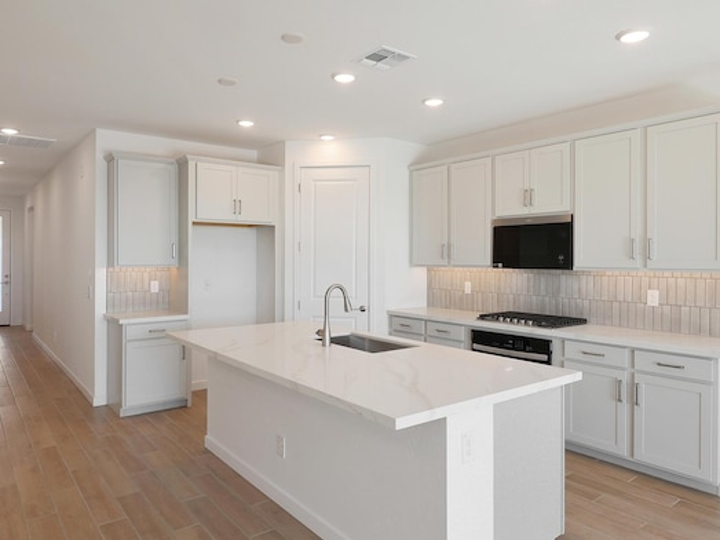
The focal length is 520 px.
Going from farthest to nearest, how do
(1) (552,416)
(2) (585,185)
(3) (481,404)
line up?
1. (2) (585,185)
2. (1) (552,416)
3. (3) (481,404)

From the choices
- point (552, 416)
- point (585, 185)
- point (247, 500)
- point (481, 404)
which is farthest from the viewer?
point (585, 185)

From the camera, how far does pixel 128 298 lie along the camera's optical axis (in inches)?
196

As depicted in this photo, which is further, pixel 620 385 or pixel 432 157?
pixel 432 157

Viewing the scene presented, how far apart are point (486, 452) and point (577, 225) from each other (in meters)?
2.38

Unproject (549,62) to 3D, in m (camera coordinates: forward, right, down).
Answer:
(3.13, 1.12, -1.22)

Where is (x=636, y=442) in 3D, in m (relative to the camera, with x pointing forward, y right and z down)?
(3.40, 1.75, 1.10)

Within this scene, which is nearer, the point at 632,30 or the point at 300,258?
the point at 632,30

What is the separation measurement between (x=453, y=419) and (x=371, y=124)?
321 cm

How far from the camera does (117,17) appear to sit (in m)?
2.48

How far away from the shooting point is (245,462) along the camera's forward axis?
3.28 m

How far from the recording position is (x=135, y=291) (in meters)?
5.04

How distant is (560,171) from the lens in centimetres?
400

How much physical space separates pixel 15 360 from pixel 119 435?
3.90m

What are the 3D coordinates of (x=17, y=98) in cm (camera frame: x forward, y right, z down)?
(372, -250, -125)

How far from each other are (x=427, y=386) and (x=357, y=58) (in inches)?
76.8

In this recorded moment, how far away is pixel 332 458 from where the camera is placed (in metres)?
2.54

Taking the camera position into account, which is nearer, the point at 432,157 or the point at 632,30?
the point at 632,30

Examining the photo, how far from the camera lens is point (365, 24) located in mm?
2589

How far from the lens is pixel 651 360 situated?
332 centimetres

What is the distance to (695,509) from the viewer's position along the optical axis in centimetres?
299

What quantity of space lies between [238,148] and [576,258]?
11.5 feet

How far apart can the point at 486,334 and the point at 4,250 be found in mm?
9887
